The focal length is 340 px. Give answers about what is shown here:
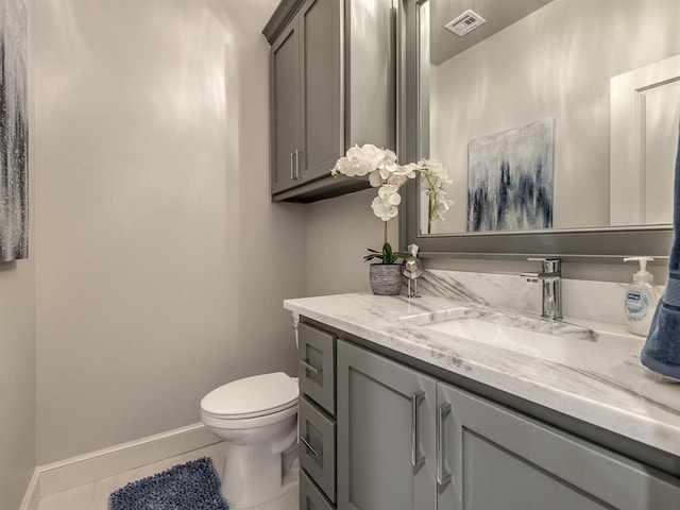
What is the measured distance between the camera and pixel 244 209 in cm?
204

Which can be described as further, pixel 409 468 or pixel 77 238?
pixel 77 238

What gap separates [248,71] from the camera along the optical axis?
202 centimetres

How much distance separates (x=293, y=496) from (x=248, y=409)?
1.69ft

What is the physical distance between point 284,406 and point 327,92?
1.37m

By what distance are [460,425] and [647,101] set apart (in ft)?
2.94

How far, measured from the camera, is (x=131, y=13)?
1.70 m

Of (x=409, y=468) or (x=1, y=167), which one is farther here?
(x=1, y=167)

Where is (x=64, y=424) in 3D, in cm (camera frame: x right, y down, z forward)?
(-131, 80, 160)

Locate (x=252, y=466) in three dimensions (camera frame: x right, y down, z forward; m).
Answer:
(-0.39, 0.94, 1.50)

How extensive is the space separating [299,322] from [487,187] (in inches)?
32.7

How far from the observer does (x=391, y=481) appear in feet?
2.60

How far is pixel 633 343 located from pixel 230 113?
6.74 feet

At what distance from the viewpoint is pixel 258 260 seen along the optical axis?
2.10 meters

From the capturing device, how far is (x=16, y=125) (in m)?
1.18

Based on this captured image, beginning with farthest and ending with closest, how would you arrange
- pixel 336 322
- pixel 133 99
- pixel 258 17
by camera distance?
pixel 258 17 → pixel 133 99 → pixel 336 322

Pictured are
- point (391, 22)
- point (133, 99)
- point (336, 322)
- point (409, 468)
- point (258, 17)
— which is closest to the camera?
point (409, 468)

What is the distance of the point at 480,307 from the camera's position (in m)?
1.13

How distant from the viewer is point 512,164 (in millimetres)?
1118

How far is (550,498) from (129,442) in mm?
1965

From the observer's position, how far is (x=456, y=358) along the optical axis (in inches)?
24.6

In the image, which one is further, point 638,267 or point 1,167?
point 1,167

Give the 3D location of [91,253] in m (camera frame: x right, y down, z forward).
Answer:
(-1.21, -0.01, 1.64)
